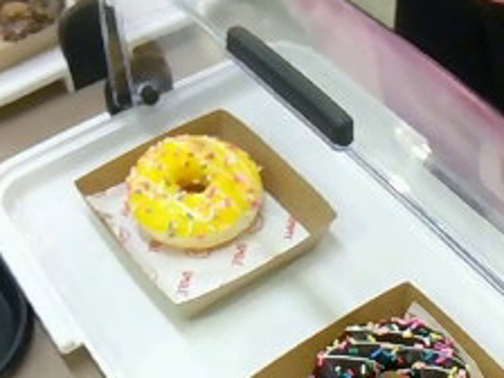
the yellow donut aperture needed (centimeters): 8.9
